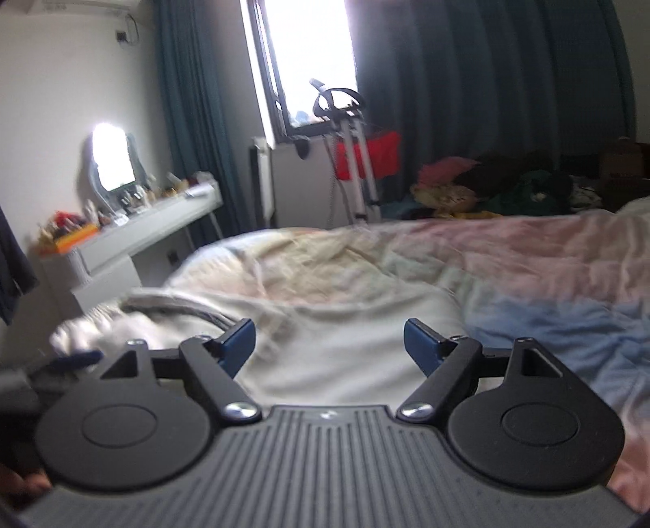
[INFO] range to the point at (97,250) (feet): 3.3
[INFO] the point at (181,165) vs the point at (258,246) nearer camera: point at (258,246)
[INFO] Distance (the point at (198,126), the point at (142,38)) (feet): 3.2
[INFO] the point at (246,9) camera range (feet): 4.8
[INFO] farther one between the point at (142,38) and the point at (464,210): point at (142,38)
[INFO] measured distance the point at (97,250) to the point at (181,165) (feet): 3.6
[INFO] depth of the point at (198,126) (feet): 5.9
